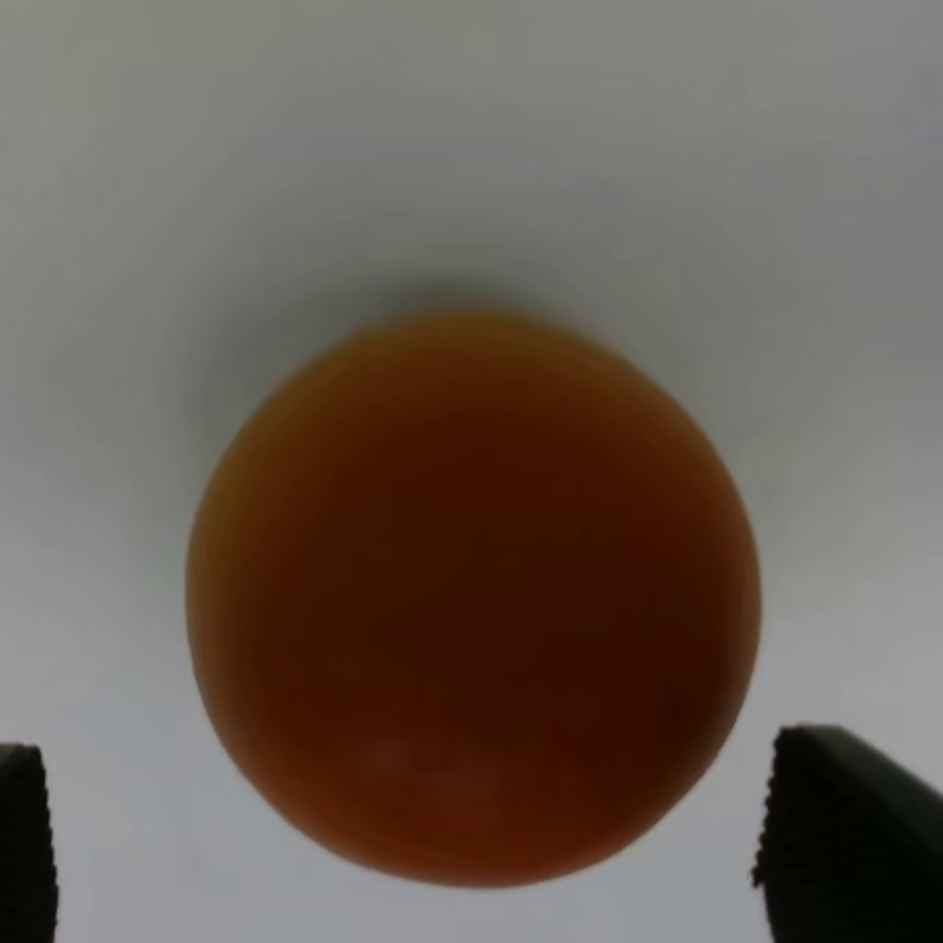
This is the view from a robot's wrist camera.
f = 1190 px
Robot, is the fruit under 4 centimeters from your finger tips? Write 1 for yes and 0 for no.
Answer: 1
